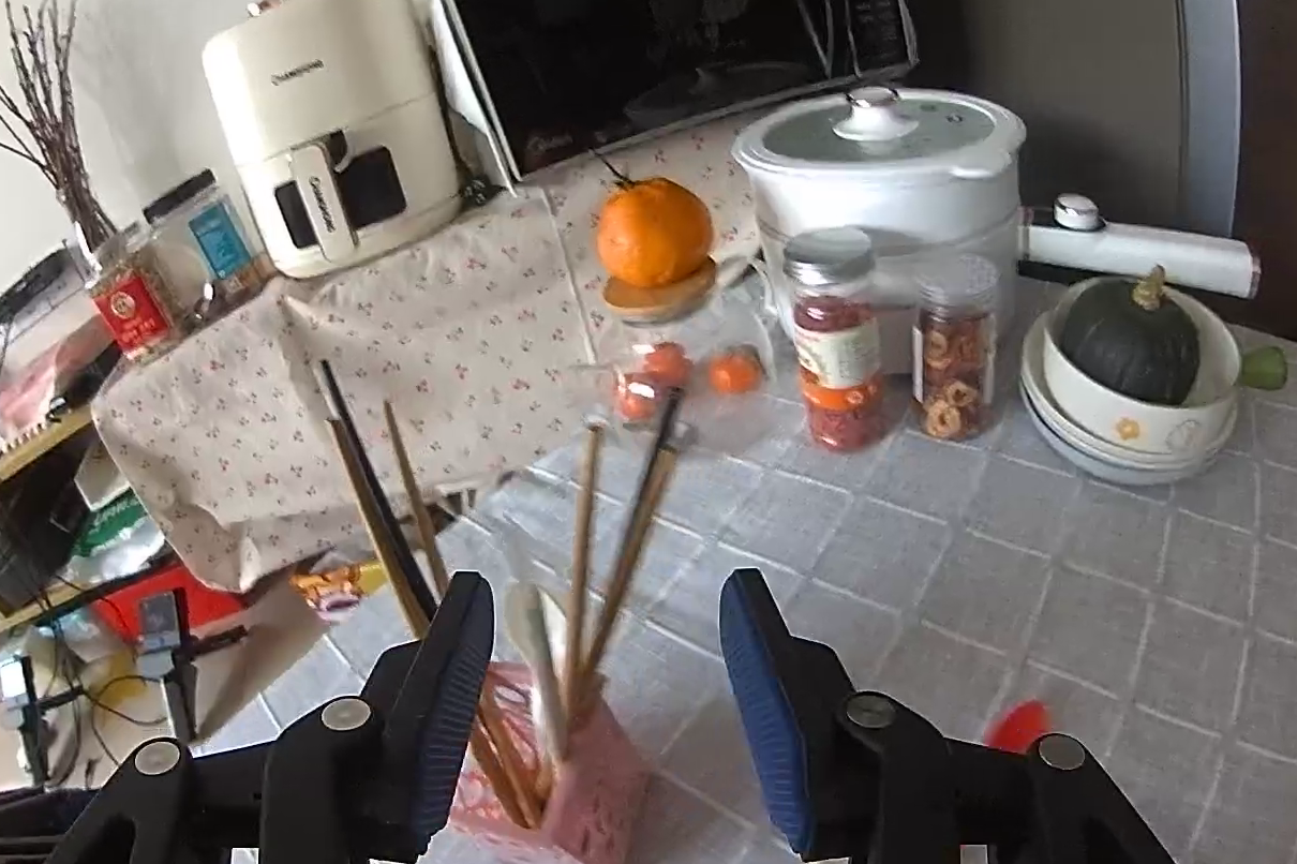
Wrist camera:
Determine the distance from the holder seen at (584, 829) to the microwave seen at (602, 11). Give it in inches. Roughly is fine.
24

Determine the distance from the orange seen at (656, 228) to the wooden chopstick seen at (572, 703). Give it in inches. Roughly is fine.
12

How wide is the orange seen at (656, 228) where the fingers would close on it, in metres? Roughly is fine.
0.08

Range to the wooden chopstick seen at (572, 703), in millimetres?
228

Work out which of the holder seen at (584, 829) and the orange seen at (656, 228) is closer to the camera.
holder

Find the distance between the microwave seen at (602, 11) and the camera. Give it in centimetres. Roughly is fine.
51

